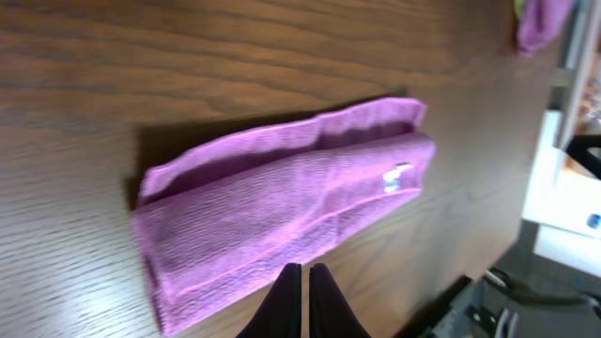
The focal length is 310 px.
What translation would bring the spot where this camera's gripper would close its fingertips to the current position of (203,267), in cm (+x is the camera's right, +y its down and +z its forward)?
(-5.6, 2.2, 8.0)

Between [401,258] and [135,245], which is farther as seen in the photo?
[401,258]

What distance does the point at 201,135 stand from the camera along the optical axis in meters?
0.20

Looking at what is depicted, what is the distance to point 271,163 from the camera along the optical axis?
218mm

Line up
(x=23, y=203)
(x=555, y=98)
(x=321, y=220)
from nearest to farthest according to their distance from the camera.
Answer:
(x=23, y=203) → (x=321, y=220) → (x=555, y=98)

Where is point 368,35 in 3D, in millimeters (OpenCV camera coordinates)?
(60, -124, 279)

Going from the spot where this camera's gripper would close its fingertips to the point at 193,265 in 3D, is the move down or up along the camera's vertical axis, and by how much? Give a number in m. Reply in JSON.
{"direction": "down", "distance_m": 0.020}

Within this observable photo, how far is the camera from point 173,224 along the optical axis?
0.554 ft

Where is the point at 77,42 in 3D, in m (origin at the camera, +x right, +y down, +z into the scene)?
(-0.112, -0.063, 0.149)

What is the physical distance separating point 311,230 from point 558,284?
3762mm

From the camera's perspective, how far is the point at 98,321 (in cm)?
18.7

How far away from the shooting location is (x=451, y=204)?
494 millimetres

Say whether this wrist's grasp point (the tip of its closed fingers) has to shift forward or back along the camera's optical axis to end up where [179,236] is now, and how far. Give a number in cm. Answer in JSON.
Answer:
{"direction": "forward", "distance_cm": 7.3}

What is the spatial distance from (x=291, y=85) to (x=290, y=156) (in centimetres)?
5.5

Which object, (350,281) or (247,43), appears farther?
(350,281)

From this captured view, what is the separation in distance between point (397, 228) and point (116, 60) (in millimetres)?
354

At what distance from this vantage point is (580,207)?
3078 millimetres

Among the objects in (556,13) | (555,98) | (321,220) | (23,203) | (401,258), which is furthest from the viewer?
(555,98)

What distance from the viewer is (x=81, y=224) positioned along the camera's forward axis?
0.17m

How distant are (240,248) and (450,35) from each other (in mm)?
355

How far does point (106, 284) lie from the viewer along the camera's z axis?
185 mm

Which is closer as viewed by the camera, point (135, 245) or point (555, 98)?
point (135, 245)

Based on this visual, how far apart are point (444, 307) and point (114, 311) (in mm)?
547

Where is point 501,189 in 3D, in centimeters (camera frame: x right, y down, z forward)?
(43.2, 4.3, 65.8)

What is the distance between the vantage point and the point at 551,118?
3.100ft

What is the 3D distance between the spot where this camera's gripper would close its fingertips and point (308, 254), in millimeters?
167

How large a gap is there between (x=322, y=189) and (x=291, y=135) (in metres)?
0.05
